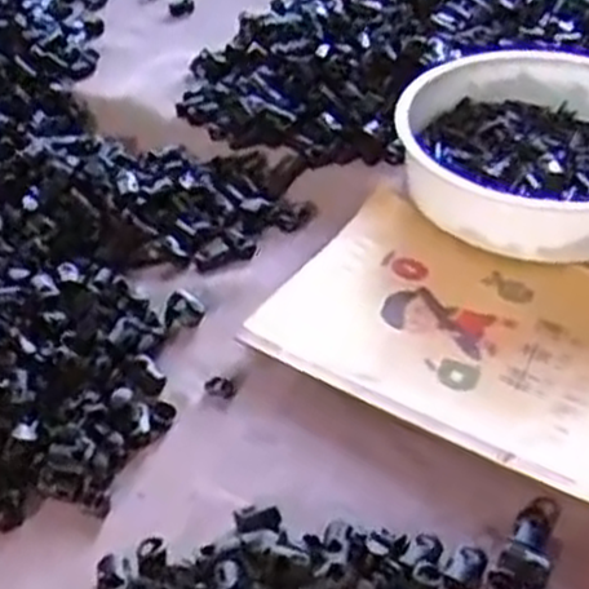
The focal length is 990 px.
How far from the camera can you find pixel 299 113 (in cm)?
62.7

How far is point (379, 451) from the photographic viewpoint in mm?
465

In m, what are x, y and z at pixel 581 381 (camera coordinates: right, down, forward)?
(0.136, 0.041, 0.487)

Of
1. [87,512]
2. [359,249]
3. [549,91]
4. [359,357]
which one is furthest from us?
[549,91]

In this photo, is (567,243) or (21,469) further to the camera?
(567,243)

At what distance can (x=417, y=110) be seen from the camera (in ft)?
2.053

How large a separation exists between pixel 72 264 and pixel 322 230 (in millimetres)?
149

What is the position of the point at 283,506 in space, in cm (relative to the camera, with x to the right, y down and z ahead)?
(-0.5, 9.3, 44.5)

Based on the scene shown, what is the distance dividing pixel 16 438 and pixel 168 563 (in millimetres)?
92

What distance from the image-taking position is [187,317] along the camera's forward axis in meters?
0.531

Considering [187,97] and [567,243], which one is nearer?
[567,243]

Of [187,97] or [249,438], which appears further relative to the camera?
[187,97]

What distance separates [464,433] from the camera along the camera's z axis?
1.506 feet

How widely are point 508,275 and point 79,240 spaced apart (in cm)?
24.1

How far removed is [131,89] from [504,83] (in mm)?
250

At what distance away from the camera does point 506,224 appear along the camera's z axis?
0.528 meters

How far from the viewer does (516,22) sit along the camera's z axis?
0.719 metres

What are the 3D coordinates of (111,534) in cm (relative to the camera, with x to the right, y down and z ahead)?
(-7.9, 10.3, 43.1)

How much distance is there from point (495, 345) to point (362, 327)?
0.215ft

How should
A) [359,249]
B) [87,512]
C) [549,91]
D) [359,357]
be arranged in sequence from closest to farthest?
[87,512] → [359,357] → [359,249] → [549,91]

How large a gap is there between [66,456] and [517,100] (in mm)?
367

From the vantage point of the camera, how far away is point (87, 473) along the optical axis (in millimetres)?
450

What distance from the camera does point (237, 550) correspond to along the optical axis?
16.66 inches
